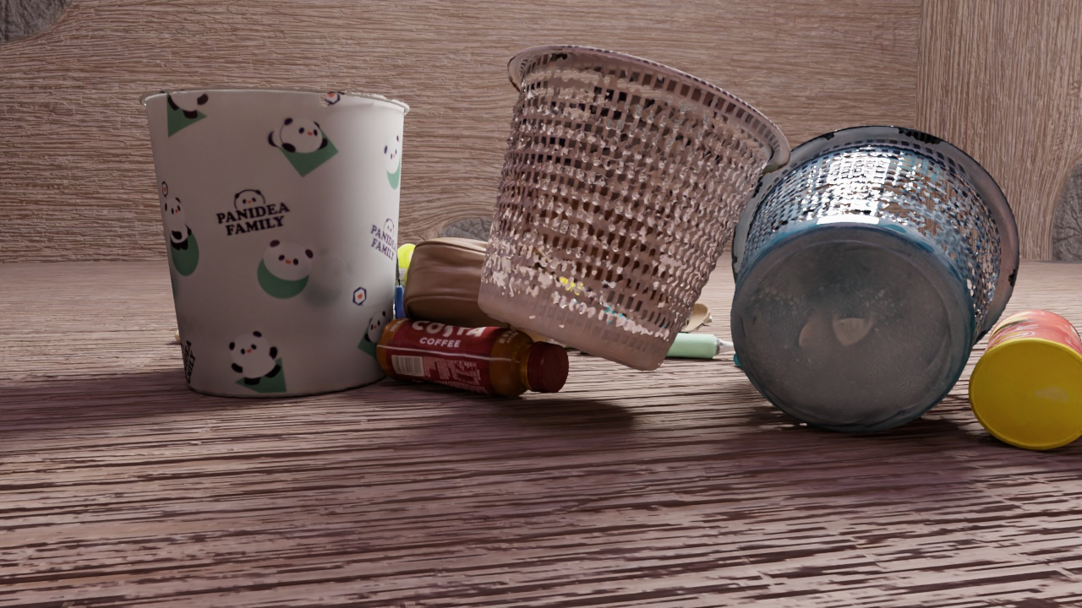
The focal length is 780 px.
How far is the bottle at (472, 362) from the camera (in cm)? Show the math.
Edge pixels: (377, 344), (568, 372)
Actual size ≈ 16.5 cm
Size in pixels = √((568 - 377)² + (372 - 344)²) = 193 px
Depth = focal length · actual size / size in pixels = 780 · 16.5 / 193 = 66.7 cm
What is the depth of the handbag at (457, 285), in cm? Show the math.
Edge pixels: (414, 247), (507, 325)
Actual size ≈ 11.9 cm
Size in pixels = √((507 - 414)² + (325 - 247)²) = 121 px
Depth = focal length · actual size / size in pixels = 780 · 11.9 / 121 = 76.7 cm
